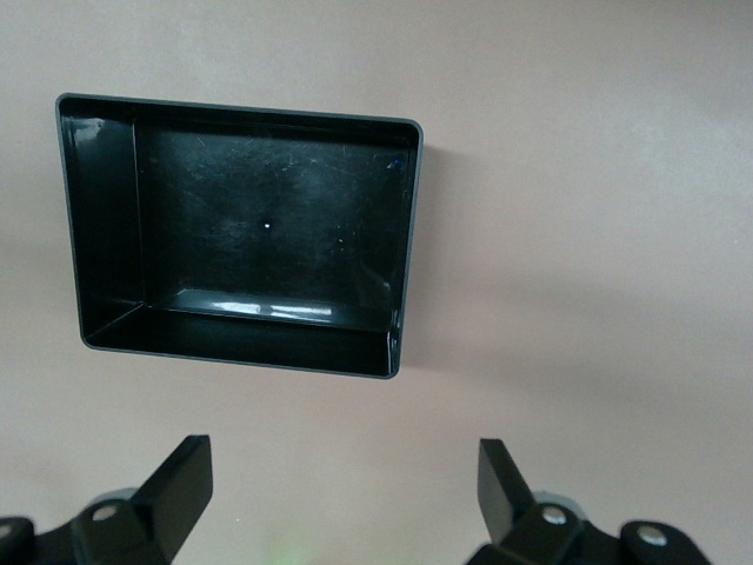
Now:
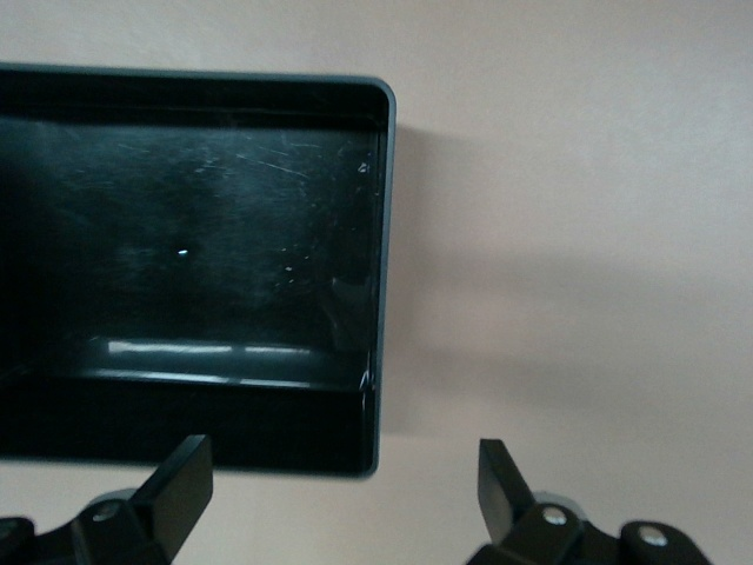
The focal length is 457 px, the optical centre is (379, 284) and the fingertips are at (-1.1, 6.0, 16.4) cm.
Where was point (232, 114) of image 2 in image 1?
[310, 132]
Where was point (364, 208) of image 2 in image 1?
[396, 200]
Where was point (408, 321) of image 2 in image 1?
[423, 284]
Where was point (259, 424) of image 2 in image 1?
[317, 345]
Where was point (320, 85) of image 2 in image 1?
[373, 121]
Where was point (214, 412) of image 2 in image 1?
[283, 337]
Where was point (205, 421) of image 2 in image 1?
[276, 342]
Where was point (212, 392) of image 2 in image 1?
[280, 326]
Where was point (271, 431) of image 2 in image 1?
[326, 350]
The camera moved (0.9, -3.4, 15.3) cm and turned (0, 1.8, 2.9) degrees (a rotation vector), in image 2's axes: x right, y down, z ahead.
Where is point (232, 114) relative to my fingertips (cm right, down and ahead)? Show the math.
Same point in image 1: (310, 132)
Lens distortion: small
Corrected for the turn = (310, 132) rotated by (0, -1.8, -2.9) degrees = (288, 135)
Parallax in x = 288 - 232 = 56 px
Pixels from centre = 288 - 379 = -91 px
Depth = (focal length · move right - pixels from centre · move ahead) / parallax = (457 · 0.9 - (-91) · 15.3) / 56 = (411.3 - (-1392.3)) / 56 = 1803.6 / 56 = 32.2 cm
Right of the camera = (x - centre x) · depth / focal length = (232 - 379) · 32.2 / 457 = -10.4 cm
Down from the camera = (y - centre y) · depth / focal length = (114 - 284) · 32.2 / 457 = -12.0 cm
Offset = (right, down, depth) - fingertips = (-10.4, -12.0, 32.2) - (-1.1, 6.0, 16.4) = (-9.3, -18.0, 15.8) cm
Is that point where the fingertips would close? no
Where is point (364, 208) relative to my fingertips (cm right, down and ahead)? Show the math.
Same point in image 1: (396, 200)
Lens distortion: small
Corrected for the turn = (396, 200) rotated by (0, -1.8, -2.9) degrees = (377, 200)
Parallax in x = 377 - 364 = 13 px
Pixels from centre = 377 - 379 = -2 px
Depth = (focal length · move right - pixels from centre · move ahead) / parallax = (457 · 0.9 - (-2) · 15.3) / 13 = (411.3 - (-30.6)) / 13 = 441.9 / 13 = 34.0 cm
Right of the camera = (x - centre x) · depth / focal length = (364 - 379) · 34.0 / 457 = -1.1 cm
Down from the camera = (y - centre y) · depth / focal length = (208 - 284) · 34.0 / 457 = -5.7 cm
Offset = (right, down, depth) - fingertips = (-1.1, -5.7, 34.0) - (-1.1, 6.0, 16.4) = (0.0, -11.7, 17.6) cm
Is that point where the fingertips would close? no
